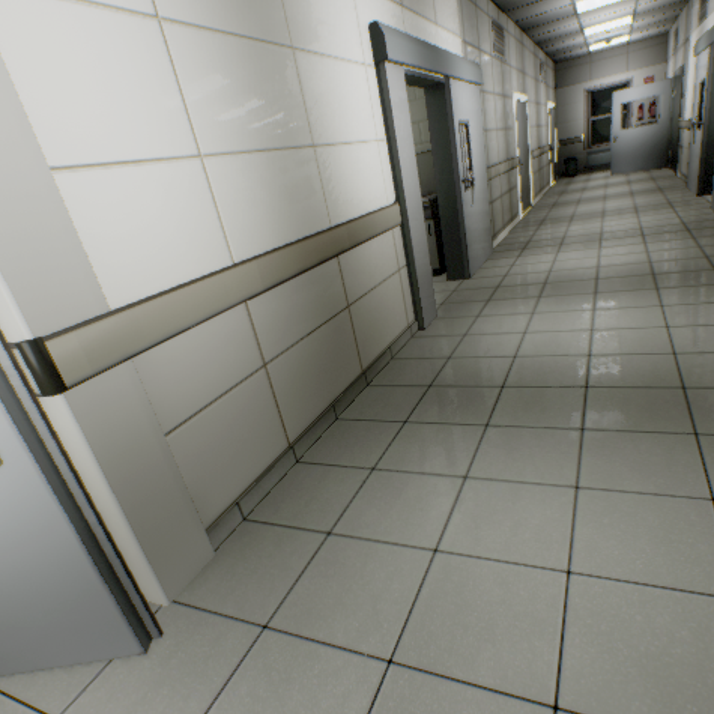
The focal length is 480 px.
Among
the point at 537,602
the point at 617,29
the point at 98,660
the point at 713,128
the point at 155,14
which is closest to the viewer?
the point at 537,602

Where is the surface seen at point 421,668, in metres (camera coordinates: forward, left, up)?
(1.42, -0.20, -0.98)

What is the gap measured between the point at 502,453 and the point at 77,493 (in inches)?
73.1

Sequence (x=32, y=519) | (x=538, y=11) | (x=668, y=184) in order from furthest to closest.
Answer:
(x=668, y=184), (x=538, y=11), (x=32, y=519)

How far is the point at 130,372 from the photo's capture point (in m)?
1.81

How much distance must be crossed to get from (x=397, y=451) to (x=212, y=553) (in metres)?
1.07

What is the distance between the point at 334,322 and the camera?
10.5 ft

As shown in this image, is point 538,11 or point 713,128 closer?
point 713,128

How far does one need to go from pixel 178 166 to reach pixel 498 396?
2.13m

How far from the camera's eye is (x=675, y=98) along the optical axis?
39.8ft

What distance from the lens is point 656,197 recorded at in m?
8.91

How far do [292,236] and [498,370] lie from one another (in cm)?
165

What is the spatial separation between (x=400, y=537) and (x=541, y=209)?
999 centimetres

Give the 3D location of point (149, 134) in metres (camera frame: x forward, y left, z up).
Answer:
(1.99, 0.80, 0.86)

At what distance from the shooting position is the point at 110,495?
5.64ft

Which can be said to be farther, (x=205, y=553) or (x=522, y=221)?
(x=522, y=221)

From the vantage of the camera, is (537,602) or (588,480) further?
(588,480)

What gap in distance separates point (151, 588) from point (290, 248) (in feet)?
5.84

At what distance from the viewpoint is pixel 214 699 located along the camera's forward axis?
1475mm

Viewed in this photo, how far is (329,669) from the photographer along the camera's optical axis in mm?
1487

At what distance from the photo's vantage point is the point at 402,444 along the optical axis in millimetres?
2694

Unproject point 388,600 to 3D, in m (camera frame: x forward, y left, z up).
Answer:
(1.69, -0.12, -0.90)

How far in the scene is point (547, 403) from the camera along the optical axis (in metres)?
2.78
